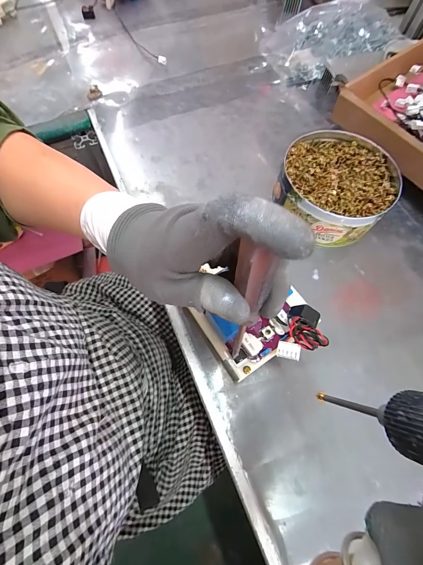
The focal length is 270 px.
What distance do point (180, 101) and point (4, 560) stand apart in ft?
1.876

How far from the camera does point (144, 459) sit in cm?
36.2

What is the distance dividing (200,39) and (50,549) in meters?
0.759

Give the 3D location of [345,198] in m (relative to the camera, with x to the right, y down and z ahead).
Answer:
(0.165, -0.103, 0.334)

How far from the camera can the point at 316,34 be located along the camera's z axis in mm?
547

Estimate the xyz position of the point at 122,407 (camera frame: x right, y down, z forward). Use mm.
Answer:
(-96, 134, 291)

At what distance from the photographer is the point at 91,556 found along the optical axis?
179mm

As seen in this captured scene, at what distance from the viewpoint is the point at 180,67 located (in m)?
0.517

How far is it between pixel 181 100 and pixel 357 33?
1.165 ft

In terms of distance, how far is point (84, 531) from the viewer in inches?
6.90

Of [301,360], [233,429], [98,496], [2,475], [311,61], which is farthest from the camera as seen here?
[311,61]

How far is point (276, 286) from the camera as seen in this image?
170mm

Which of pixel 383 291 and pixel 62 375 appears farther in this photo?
pixel 383 291

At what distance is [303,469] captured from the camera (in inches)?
10.40

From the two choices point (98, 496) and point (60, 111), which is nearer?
point (98, 496)

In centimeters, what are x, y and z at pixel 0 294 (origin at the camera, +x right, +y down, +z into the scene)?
(-15.1, 0.8, 19.5)

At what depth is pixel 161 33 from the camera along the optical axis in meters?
0.552

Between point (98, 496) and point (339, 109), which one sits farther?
point (339, 109)

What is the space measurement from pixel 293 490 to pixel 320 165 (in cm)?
38.1

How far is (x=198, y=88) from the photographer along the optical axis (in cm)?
49.6

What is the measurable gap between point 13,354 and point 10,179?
0.161m

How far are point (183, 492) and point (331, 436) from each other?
0.271 metres

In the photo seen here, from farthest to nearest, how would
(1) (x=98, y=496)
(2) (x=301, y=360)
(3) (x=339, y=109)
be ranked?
(3) (x=339, y=109) → (2) (x=301, y=360) → (1) (x=98, y=496)
